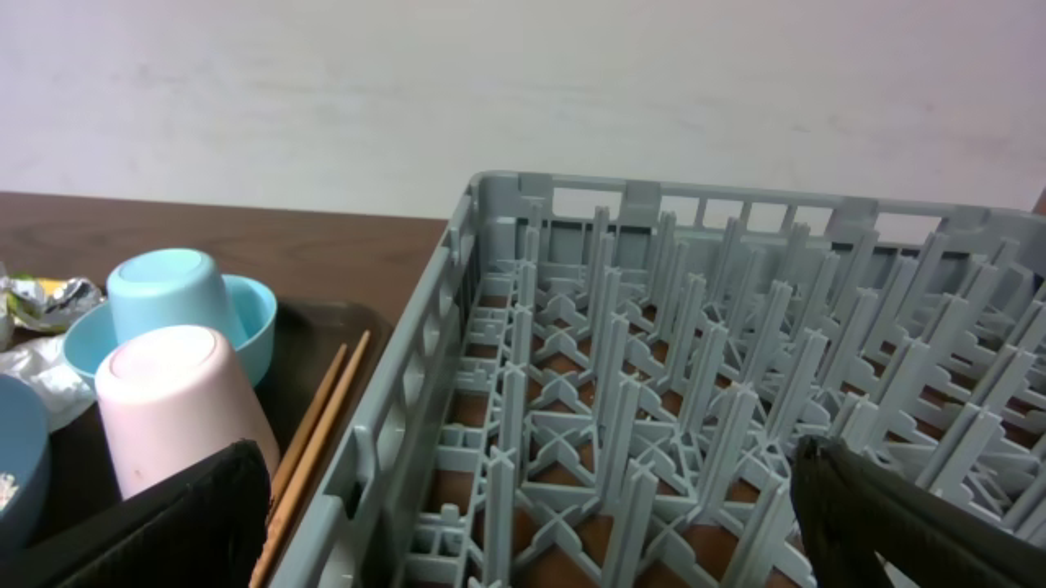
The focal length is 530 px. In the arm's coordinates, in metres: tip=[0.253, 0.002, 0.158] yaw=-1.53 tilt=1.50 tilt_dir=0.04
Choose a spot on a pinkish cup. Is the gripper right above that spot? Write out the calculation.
Pinkish cup: pixel (180, 407)
Going straight down, the gripper lands: below the picture
Gap right in the picture ≈ -0.149 m
Gap up in the picture ≈ 0.114 m
Picture right, in the arm's axes = (cos(yaw), sin(yaw)) = (cos(-1.53), sin(-1.53)) = (0.041, -0.999)
Picture up, in the arm's axes = (-sin(yaw), cos(yaw)) = (0.999, 0.041)
Move = gap right · picture right + gap up · picture up = -0.149 · (0.041, -0.999) + 0.114 · (0.999, 0.041) = (0.108, 0.154) m
New position = tip + move = (0.253, 0.002) + (0.108, 0.154) = (0.361, 0.156) m
Length of the move = √(0.108² + 0.154²) = 0.188 m
Lined up (within 0.02 m)? 0.188 ≥ 0.02, so no
